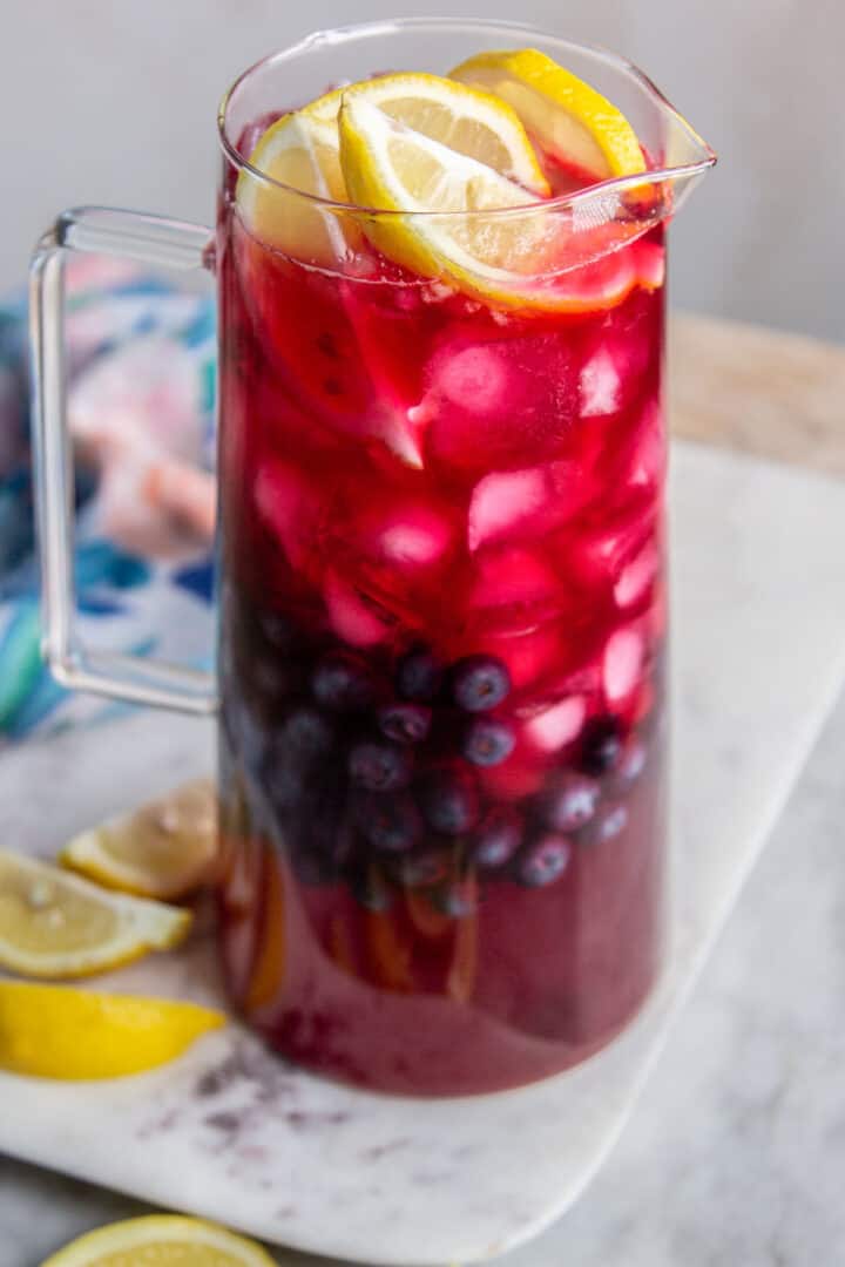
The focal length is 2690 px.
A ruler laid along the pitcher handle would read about 12.2 cm.
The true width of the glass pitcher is 14.3 cm.
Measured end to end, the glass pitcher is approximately 24.7 cm.
